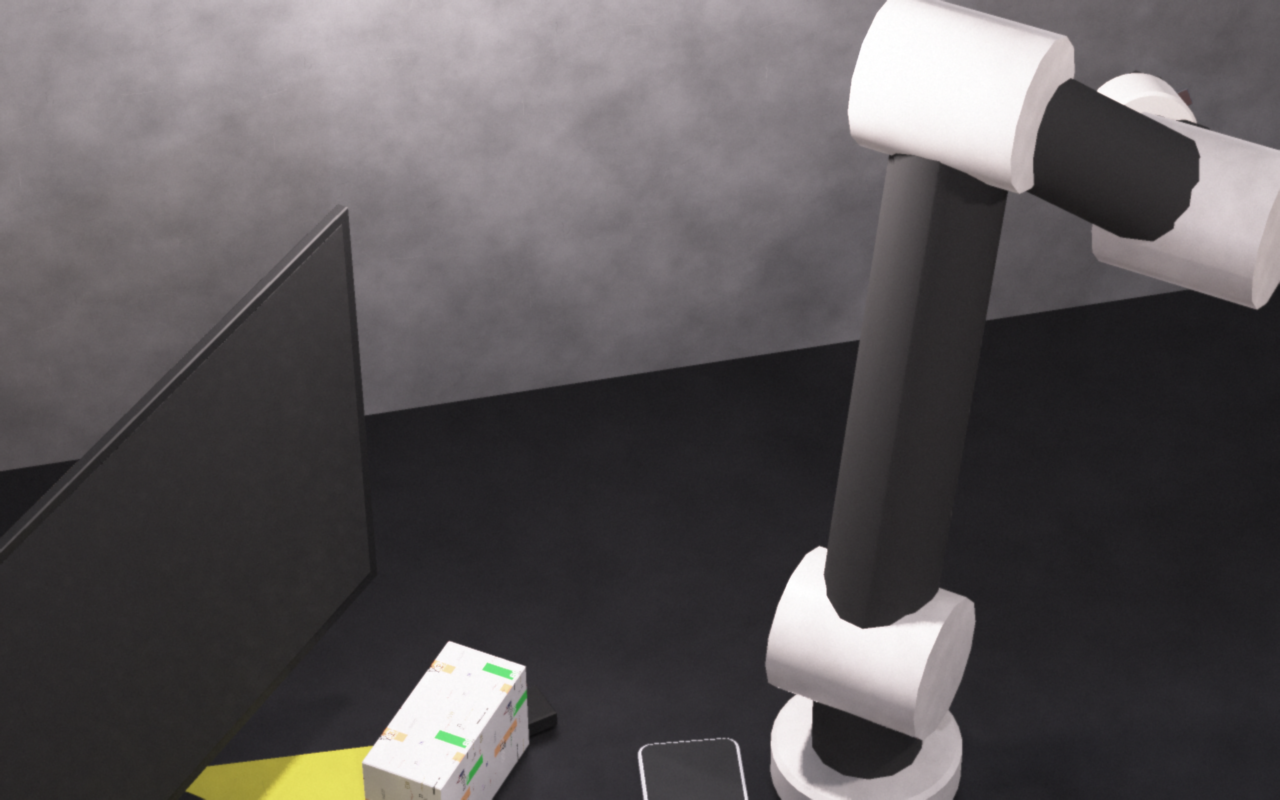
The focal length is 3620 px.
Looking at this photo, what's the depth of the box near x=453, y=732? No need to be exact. 255 cm.
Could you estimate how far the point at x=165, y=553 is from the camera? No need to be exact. 232 cm.
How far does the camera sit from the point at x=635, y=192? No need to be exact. 284 cm.
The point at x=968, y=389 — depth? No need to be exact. 242 cm.
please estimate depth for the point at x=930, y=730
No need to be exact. 253 cm.
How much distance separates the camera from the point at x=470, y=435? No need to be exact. 291 cm.
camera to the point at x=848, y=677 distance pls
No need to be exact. 250 cm.
